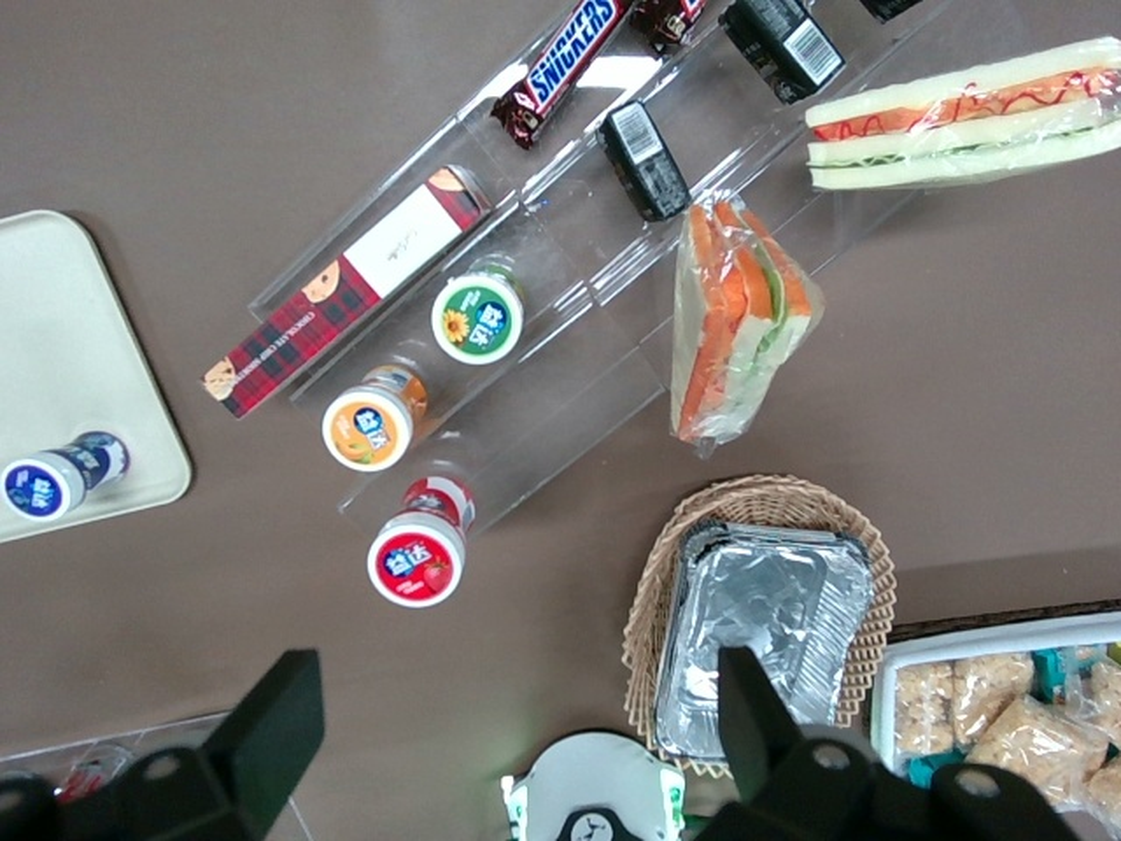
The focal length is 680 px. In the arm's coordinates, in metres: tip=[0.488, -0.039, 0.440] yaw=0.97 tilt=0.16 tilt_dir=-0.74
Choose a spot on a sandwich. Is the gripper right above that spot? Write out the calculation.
Sandwich: pixel (967, 116)
Spot straight below the gripper: (570, 335)
Error right in the image ≈ 0.211 m
Error up in the image ≈ 0.142 m
Image right, in the arm's axes = (cos(yaw), sin(yaw)) = (cos(0.97), sin(0.97)) = (0.565, 0.825)
Image up, in the arm's axes = (-sin(yaw), cos(yaw)) = (-0.825, 0.565)
Move = error right · image right + error up · image up = 0.211 · (0.565, 0.825) + 0.142 · (-0.825, 0.565) = (0.002, 0.254) m
New position = tip + move = (0.488, -0.039) + (0.002, 0.254) = (0.490, 0.215) m
Length of the move = √(0.002² + 0.254²) = 0.254 m
Lined up (within 0.02 m)? 0.254 ≥ 0.02, so no
